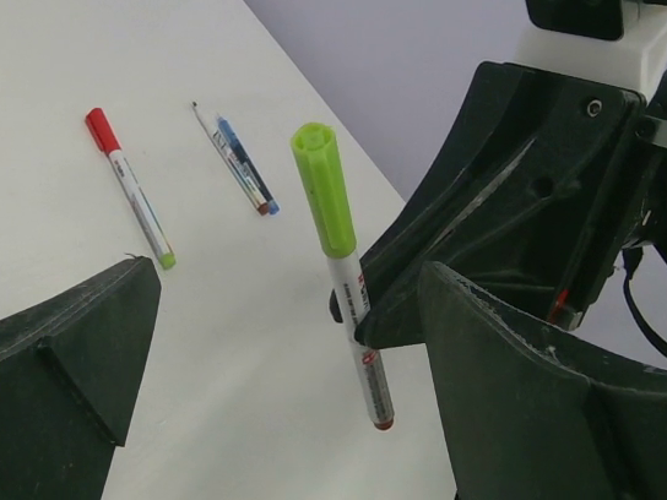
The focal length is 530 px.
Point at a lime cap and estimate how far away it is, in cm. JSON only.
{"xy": [315, 145], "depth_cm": 14.6}
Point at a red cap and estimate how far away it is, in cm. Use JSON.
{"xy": [98, 125], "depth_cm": 40.0}
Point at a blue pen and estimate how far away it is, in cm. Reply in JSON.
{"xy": [221, 120], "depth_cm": 53.5}
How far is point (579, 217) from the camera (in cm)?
19.5
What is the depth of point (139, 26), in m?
0.545
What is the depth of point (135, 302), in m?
0.131
